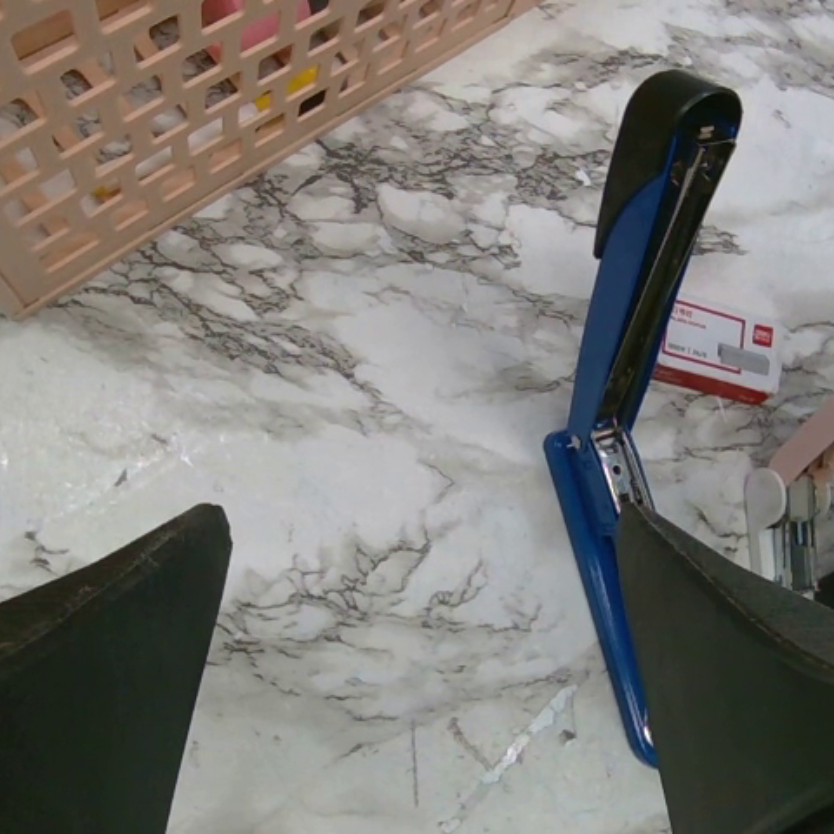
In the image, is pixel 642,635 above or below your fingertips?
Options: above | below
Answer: below
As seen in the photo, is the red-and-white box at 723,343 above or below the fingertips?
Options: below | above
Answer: above
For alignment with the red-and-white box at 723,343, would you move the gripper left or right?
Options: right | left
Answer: right
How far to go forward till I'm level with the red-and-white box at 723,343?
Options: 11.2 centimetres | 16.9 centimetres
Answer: 16.9 centimetres
